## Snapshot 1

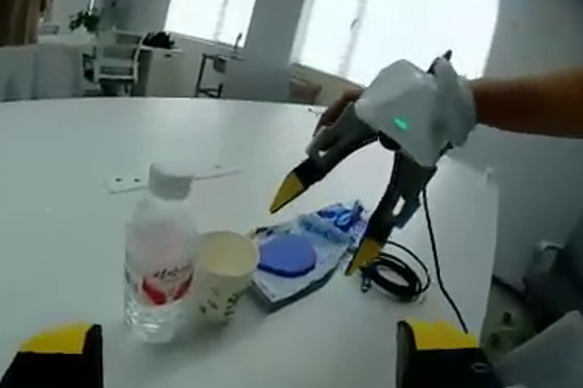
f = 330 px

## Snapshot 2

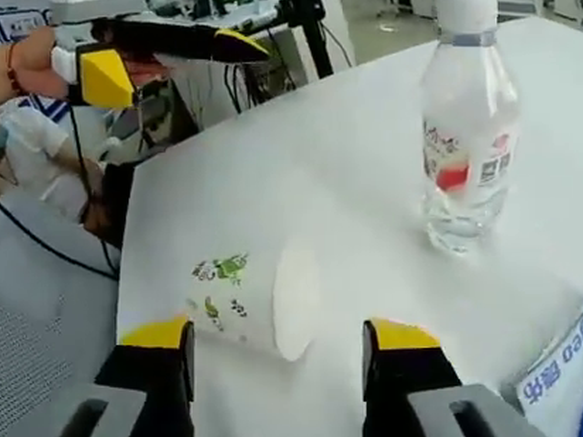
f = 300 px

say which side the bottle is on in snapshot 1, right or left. left
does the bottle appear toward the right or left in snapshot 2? right
